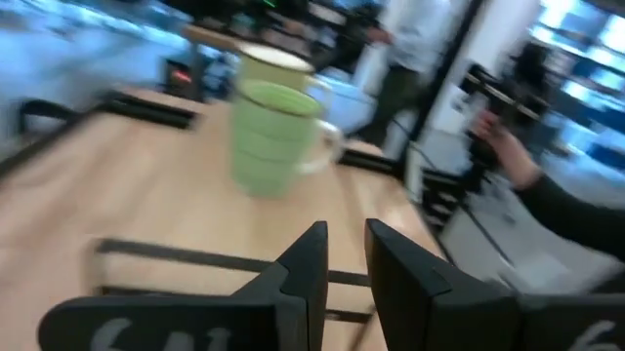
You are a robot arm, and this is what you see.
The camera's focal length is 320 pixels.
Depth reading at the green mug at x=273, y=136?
29.8 cm
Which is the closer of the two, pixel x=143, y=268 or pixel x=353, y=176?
pixel x=143, y=268
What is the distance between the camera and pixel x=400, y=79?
210.1 cm
